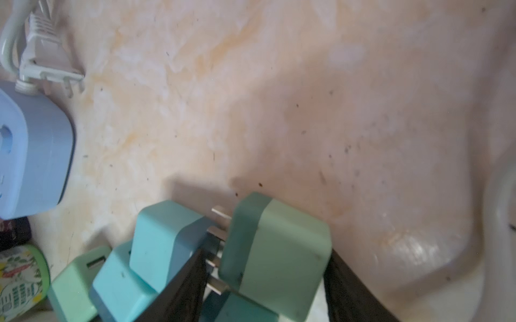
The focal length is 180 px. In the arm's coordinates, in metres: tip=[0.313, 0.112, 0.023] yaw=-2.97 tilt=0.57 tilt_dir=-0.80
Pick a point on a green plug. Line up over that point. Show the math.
Green plug: pixel (285, 245)
Going straight down, the gripper lands at: (259, 260)
Offset right in the image ≈ 0.016 m
Offset up in the image ≈ 0.016 m
Image right, in the arm's axes = (cos(yaw), sin(yaw)) = (cos(-2.97), sin(-2.97)) = (-0.985, -0.171)
Image up, in the arm's axes = (-sin(yaw), cos(yaw)) = (0.171, -0.985)
Move = offset right * image right + offset up * image up = 0.016 * (-0.985, -0.171) + 0.016 * (0.171, -0.985) = (-0.013, -0.018) m
Target = tip + move = (0.313, 0.112) + (-0.013, -0.018) = (0.300, 0.094) m
Length of the move = sqrt((-0.013)^2 + (-0.018)^2) = 0.022 m
Lined up to begin with (within 0.02 m)? 0.022 >= 0.02, so no
